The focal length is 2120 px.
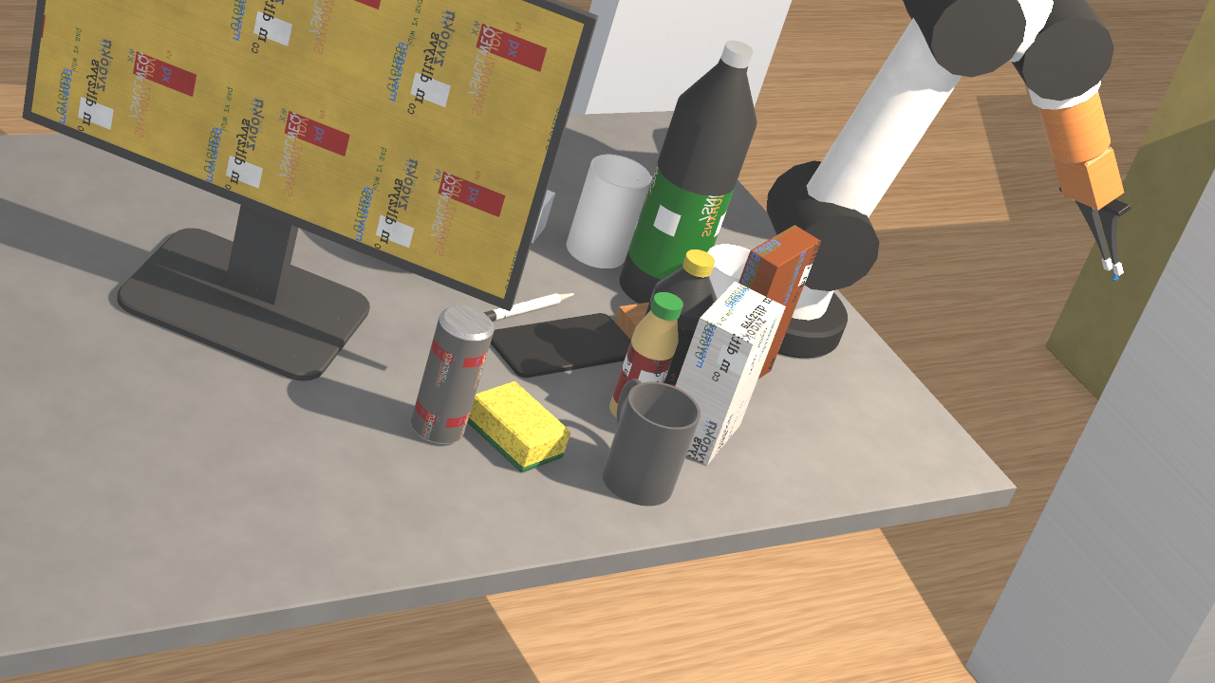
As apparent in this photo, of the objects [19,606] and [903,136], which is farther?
[903,136]

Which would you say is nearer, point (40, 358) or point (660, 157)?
point (40, 358)

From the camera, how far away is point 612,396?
2.16 metres

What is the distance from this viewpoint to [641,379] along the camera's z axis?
2.12m

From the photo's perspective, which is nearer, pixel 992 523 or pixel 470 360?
pixel 470 360

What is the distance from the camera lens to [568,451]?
208.7cm

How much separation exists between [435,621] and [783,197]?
2.920 feet

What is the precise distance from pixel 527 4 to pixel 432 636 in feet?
3.94

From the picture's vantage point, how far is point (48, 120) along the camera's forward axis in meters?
2.09

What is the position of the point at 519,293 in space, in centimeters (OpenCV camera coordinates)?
(-9.5, -5.2, 228.9)

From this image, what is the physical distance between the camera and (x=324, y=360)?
82.00 inches

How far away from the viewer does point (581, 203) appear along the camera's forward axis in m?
2.35

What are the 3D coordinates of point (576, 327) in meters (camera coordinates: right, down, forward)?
(-0.033, -0.015, 2.250)

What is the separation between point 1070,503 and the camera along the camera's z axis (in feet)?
9.42

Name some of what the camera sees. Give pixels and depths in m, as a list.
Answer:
- mug [649,441]: 2.005 m
- marker [527,306]: 2.255 m

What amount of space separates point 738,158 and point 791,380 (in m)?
0.25

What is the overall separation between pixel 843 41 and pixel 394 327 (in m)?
2.74

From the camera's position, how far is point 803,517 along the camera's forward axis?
82.74 inches
